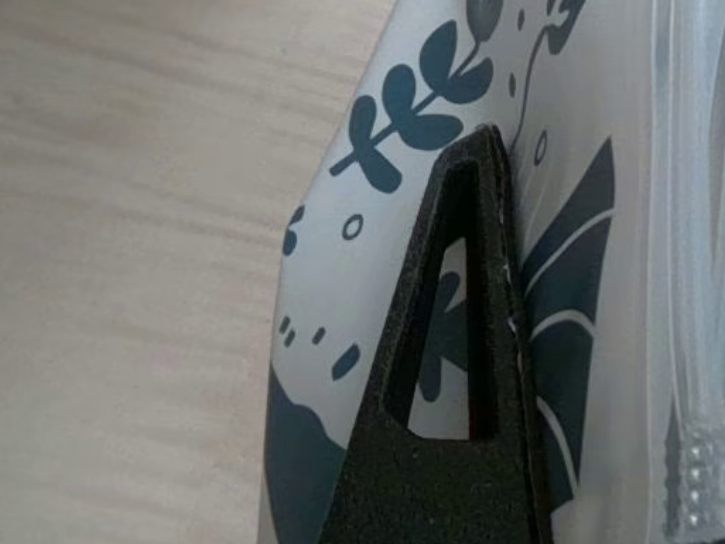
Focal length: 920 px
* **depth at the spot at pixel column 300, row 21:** 34 centimetres
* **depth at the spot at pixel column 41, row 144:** 29 centimetres
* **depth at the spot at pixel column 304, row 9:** 35 centimetres
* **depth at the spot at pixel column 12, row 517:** 22 centimetres
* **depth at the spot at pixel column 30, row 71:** 31 centimetres
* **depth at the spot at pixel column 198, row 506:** 23 centimetres
